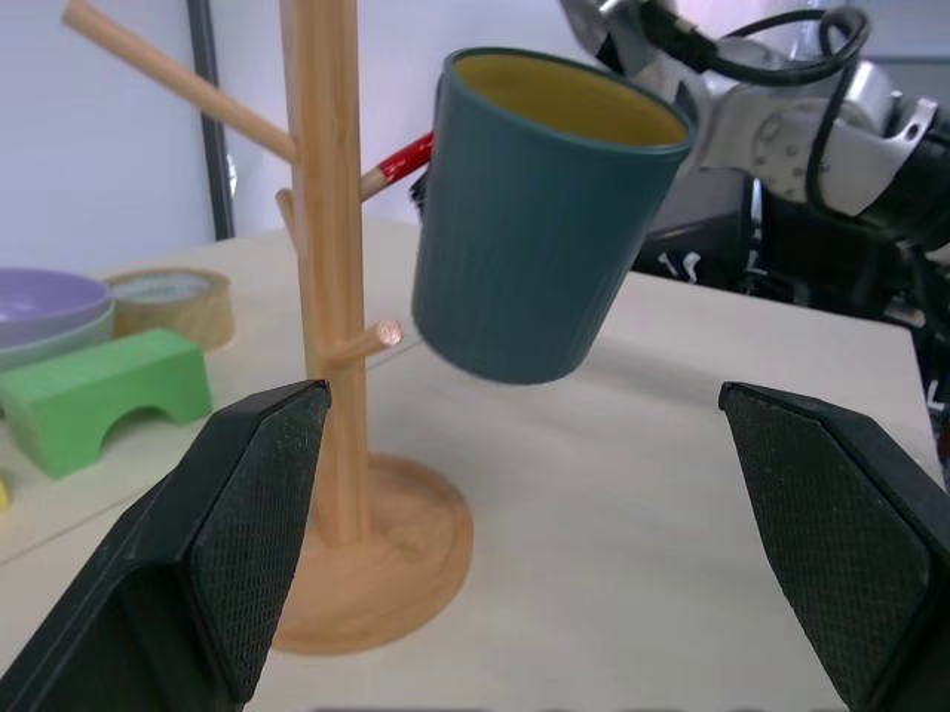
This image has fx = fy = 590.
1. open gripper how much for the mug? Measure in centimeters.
7.9
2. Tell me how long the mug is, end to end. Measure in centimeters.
12.2
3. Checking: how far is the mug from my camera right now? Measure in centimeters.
17.2
